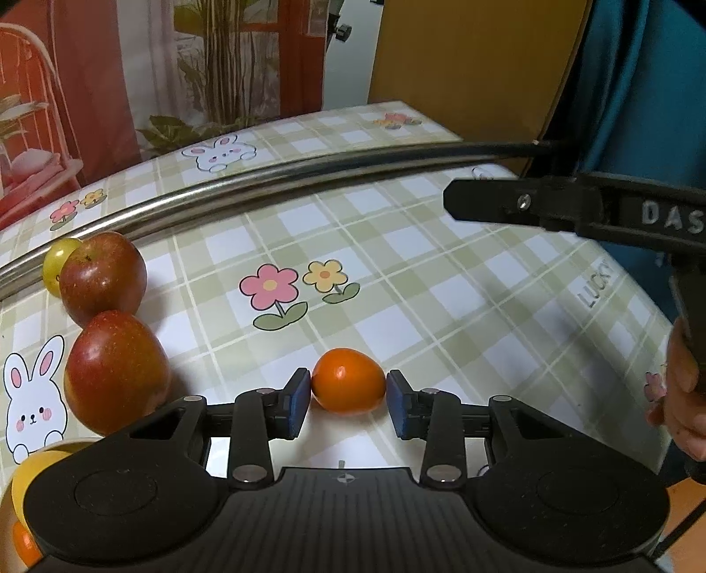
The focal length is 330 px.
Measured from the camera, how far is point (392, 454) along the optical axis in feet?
0.550

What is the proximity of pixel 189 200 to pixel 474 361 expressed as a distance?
25.1cm

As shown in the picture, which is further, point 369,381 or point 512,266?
point 512,266

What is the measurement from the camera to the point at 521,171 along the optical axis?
0.453m

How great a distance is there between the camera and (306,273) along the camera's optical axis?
0.239 m

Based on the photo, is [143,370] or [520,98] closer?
[143,370]

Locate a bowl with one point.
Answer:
[66,444]

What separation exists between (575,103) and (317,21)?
496 millimetres

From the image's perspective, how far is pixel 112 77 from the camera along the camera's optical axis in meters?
0.336

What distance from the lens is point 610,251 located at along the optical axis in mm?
325

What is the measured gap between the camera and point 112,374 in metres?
0.125

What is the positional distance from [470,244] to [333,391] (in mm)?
194

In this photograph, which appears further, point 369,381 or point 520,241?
point 520,241

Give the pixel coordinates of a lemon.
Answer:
(24,474)

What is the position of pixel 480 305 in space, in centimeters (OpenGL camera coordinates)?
(10.2, -0.5, -23.7)

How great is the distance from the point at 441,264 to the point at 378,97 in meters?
0.419

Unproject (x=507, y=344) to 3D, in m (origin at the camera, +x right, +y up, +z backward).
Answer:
(0.116, -0.033, -0.218)

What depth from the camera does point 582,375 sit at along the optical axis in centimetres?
20.6

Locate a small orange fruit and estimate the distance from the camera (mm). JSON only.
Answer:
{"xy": [348, 387], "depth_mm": 149}

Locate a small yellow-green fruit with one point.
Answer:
(57, 264)

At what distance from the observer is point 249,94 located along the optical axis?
51.6 centimetres

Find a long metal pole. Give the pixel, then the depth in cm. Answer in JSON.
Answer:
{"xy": [309, 176], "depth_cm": 28.4}
